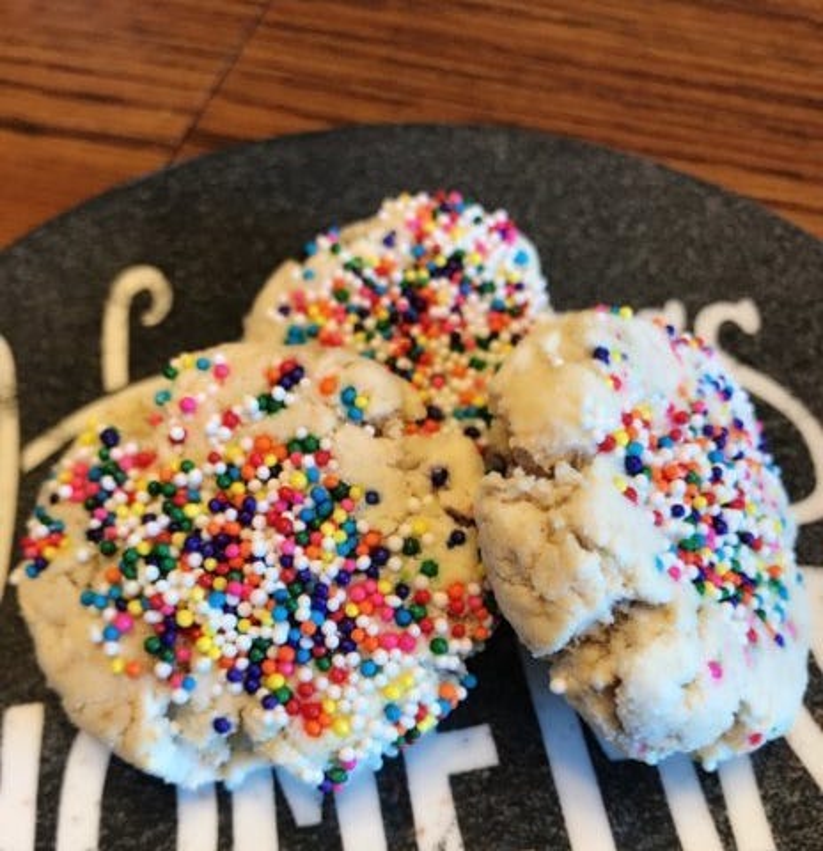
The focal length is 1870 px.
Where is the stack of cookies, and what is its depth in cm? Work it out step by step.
Position in the image: (415, 523)
Opposite edges: (27, 550), (783, 491)
Apparent size = √((783 - 27)² + (550 - 491)²) = 758 px
Real size ≈ 9.5 cm
Distance = focal length · real size / apparent size = 1870 · 9.5 / 758 = 23.4 cm
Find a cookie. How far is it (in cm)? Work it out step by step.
Position in the image: (258, 568)
Opposite edges: (31, 624), (470, 515)
Apparent size = √((470 - 31)² + (624 - 515)²) = 452 px
Real size ≈ 5.7 cm
Distance = focal length · real size / apparent size = 1870 · 5.7 / 452 = 23.6 cm
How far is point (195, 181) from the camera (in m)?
0.283
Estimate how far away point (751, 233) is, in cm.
28.5
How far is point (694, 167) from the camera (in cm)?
29.8
